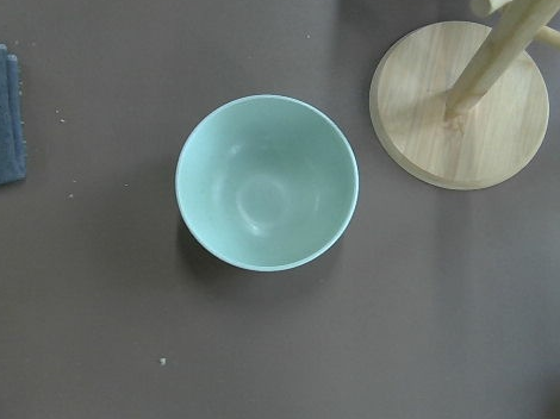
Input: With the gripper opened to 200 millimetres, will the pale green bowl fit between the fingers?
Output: Yes
